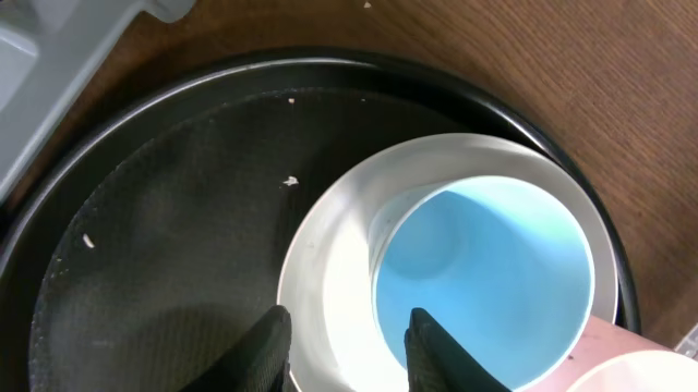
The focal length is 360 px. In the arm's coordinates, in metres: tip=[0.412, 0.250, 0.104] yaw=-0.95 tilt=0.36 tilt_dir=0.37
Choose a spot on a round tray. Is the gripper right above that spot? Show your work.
Round tray: at (164, 240)
Going straight down, the gripper lands at: (329, 244)
Error right in the image: about -0.091 m
Error up in the image: about 0.002 m
Image right, in the arm's axes = (cos(yaw), sin(yaw)) = (cos(-0.95), sin(-0.95)) = (0.582, -0.813)
Image up, in the arm's axes = (-sin(yaw), cos(yaw)) = (0.813, 0.582)
Move = error right * image right + error up * image up = -0.091 * (0.582, -0.813) + 0.002 * (0.813, 0.582) = (-0.051, 0.075) m
Goal = tip + move = (0.412, 0.250) + (-0.051, 0.075) = (0.361, 0.325) m
Distance to move = sqrt((-0.051)^2 + 0.075^2) = 0.091 m
Lined up (within 0.02 m)? 0.091 >= 0.02, so no
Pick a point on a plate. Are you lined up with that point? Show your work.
Plate: at (326, 271)
Going straight down, the gripper lands at: (329, 244)
Error right in the image: about -0.002 m
Error up in the image: about -0.016 m
Image right, in the arm's axes = (cos(yaw), sin(yaw)) = (cos(-0.95), sin(-0.95)) = (0.582, -0.813)
Image up, in the arm's axes = (-sin(yaw), cos(yaw)) = (0.813, 0.582)
Move = error right * image right + error up * image up = -0.002 * (0.582, -0.813) + (-0.016) * (0.813, 0.582) = (-0.014, -0.008) m
Goal = tip + move = (0.412, 0.250) + (-0.014, -0.008) = (0.398, 0.242) m
Distance to move = sqrt((-0.014)^2 + (-0.008)^2) = 0.016 m
Lined up (within 0.02 m)? 0.016 < 0.02, so yes
